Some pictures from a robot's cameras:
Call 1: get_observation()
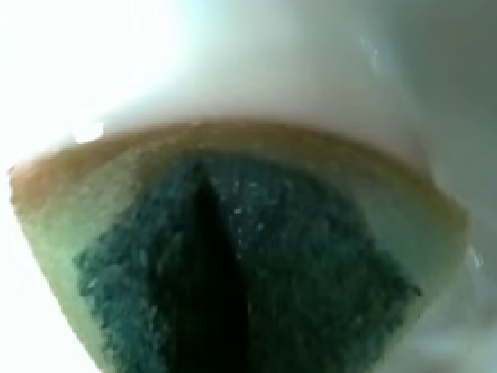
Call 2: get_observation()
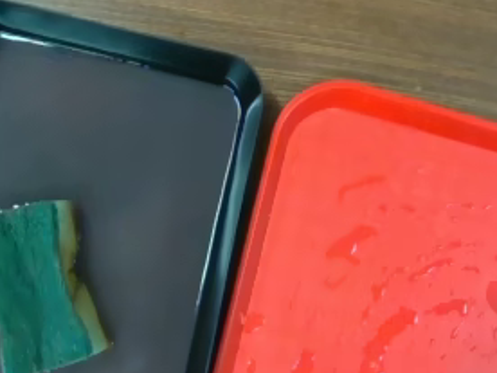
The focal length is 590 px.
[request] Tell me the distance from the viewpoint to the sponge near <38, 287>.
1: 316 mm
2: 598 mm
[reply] 1
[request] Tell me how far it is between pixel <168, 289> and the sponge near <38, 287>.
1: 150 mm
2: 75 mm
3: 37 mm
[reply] 2
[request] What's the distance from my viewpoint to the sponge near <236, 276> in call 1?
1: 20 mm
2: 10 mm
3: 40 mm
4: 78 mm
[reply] 4
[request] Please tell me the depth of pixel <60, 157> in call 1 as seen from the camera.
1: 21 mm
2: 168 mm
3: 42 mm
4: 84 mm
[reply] 4
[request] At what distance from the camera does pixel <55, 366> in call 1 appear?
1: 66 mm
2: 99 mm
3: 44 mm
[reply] 2
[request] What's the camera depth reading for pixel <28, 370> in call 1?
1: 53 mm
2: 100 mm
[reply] 2
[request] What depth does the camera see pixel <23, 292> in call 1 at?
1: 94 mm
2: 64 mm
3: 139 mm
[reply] 1
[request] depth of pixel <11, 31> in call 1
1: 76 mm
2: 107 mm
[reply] 1
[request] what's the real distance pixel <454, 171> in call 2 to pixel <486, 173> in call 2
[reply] 23 mm
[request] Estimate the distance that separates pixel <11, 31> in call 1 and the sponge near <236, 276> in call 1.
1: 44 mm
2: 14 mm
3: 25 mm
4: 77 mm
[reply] 1
